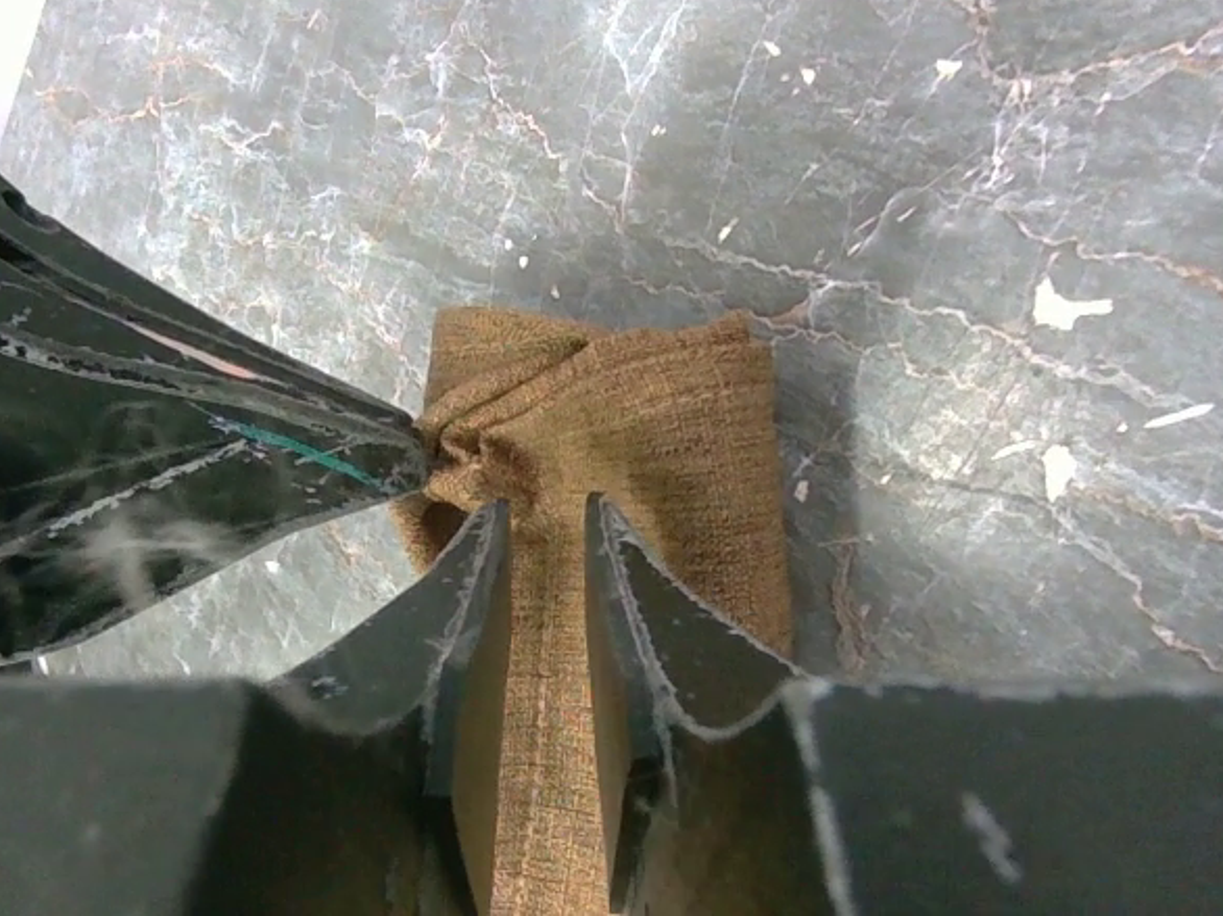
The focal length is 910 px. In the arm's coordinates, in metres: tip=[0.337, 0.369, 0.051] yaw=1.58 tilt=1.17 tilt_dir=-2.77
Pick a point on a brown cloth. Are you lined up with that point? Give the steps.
Brown cloth: at (577, 410)
Where the gripper would land if it went straight down: (682, 525)
Gap right in the image ≈ -0.004 m
Gap up in the image ≈ 0.020 m
Image right, in the arm's axes = (cos(yaw), sin(yaw)) = (cos(1.58), sin(1.58)) = (-0.009, 1.000)
Image up, in the arm's axes = (-sin(yaw), cos(yaw)) = (-1.000, -0.009)
Move = gap right * image right + gap up * image up = -0.004 * (-0.009, 1.000) + 0.020 * (-1.000, -0.009) = (-0.020, -0.004) m
Goal = tip + move = (0.337, 0.369) + (-0.020, -0.004) = (0.317, 0.365) m
Distance to move = sqrt((-0.020)^2 + (-0.004)^2) = 0.02040 m
Lined up (within 0.02 m)? 0.02040 >= 0.02, so no
